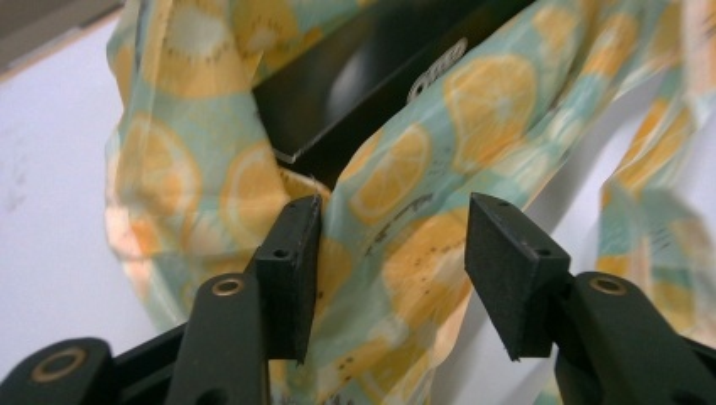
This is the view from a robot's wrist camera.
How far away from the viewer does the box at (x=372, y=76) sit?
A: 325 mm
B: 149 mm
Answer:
B
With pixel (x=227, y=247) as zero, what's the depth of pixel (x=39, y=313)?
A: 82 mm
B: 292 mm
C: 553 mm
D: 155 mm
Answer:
A
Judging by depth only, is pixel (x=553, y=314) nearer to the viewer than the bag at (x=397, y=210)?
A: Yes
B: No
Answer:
A
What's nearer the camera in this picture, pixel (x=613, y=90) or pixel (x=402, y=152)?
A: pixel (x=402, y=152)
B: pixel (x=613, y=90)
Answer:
A
